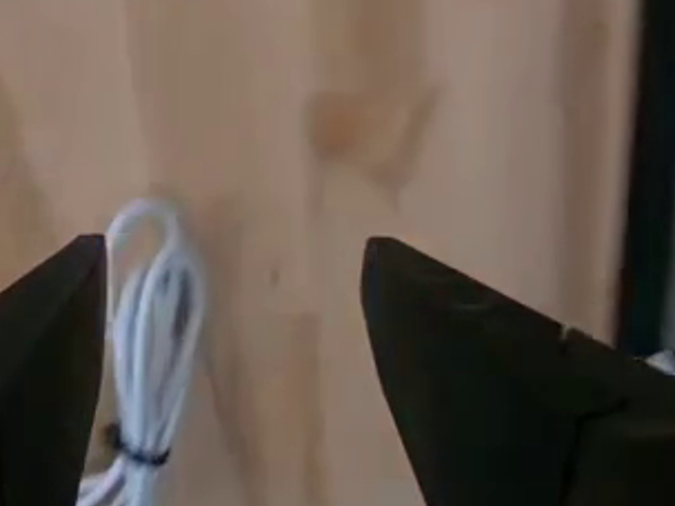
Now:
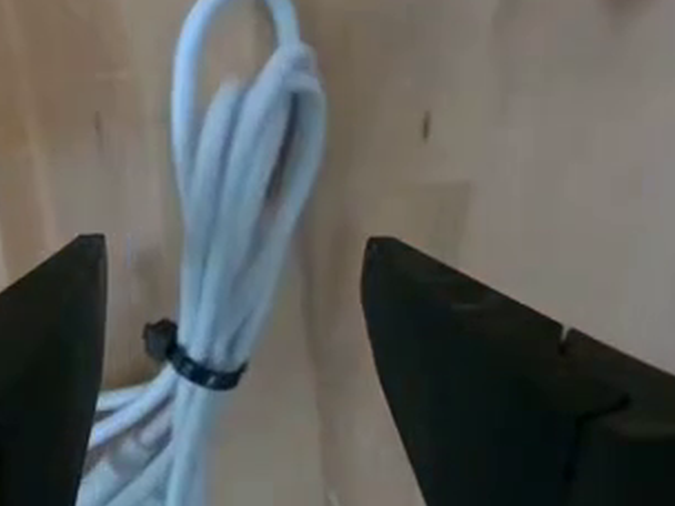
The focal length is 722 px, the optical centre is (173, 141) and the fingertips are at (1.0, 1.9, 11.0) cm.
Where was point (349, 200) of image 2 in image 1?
[232, 335]
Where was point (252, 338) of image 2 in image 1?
[172, 428]
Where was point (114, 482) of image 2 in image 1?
out of view
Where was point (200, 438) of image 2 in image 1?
[147, 501]
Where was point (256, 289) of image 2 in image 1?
[172, 395]
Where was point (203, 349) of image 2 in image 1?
[139, 438]
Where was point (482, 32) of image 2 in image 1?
[301, 216]
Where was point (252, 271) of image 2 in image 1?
[167, 385]
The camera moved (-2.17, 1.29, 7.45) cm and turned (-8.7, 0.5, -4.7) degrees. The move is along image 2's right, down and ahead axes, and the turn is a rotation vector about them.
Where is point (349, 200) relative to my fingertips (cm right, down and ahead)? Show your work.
Match in image 1: (232, 335)
Lens distortion: small
With the camera's turn undone = (232, 335) rotated by (8.7, -0.5, 4.7) degrees = (213, 225)
Disparity in x = 213 − 349 = -136 px
Pixels from centre = 213 − 173 = 40 px
Depth = (focal length × move right − pixels from centre × move ahead) ÷ disparity = (722 × (-2.17) − 40 × 7.45) ÷ (-136) = (-1566.74 − 298) ÷ (-136) = -1864.74 ÷ (-136) = 13.7 cm
Right of the camera = (x − centre x) × depth ÷ focal length = (349 − 173) × 13.7 ÷ 722 = 3.3 cm
Down from the camera = (y − centre y) × depth ÷ focal length = (200 − 141) × 13.7 ÷ 722 = 1.1 cm
Offset = (right, down, depth) − fingertips = (3.3, 1.1, 13.7) − (1.0, 1.9, 11.0) = (2.3, -0.8, 2.7) cm
Would closing now pinch that exact spot? no
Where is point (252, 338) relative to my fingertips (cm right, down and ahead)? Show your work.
Match in image 1: (172, 428)
Lens distortion: small
With the camera's turn undone = (172, 428) rotated by (8.7, -0.5, 4.7) degrees = (148, 306)
Disparity in x = 148 − 252 = -104 px
Pixels from centre = 148 − 173 = -25 px
Depth = (focal length × move right − pixels from centre × move ahead) ÷ disparity = (722 × (-2.17) − (-25) × 7.45) ÷ (-104) = (-1566.74 − (-186.25)) ÷ (-104) = -1380.49 ÷ (-104) = 13.3 cm
Right of the camera = (x − centre x) × depth ÷ focal length = (252 − 173) × 13.3 ÷ 722 = 1.5 cm
Down from the camera = (y − centre y) × depth ÷ focal length = (338 − 141) × 13.3 ÷ 722 = 3.6 cm
Offset = (right, down, depth) − fingertips = (1.5, 3.6, 13.3) − (1.0, 1.9, 11.0) = (0.5, 1.7, 2.3) cm
Would closing now pinch that exact spot? no
